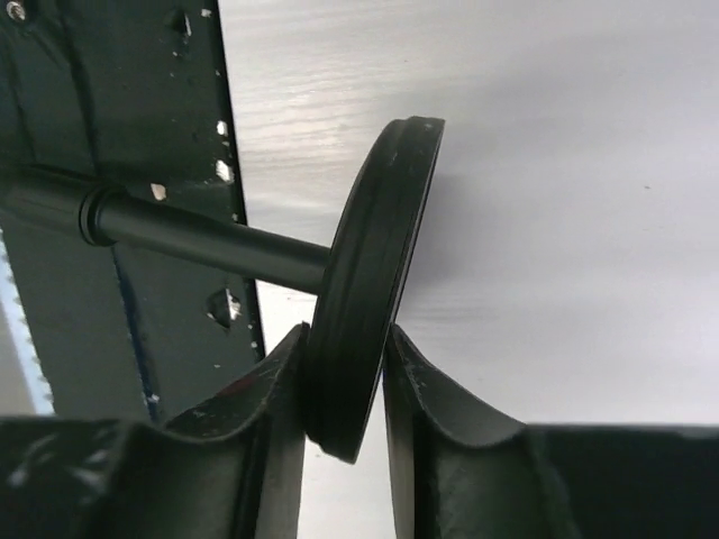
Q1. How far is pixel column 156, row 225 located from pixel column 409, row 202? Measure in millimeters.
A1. around 100 millimetres

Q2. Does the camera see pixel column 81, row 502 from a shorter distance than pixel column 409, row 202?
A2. yes

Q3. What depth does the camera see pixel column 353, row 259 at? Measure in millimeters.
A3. around 103 millimetres

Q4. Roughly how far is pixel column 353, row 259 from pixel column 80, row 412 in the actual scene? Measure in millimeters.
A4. around 210 millimetres

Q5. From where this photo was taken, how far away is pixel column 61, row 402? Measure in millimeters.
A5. around 231 millimetres

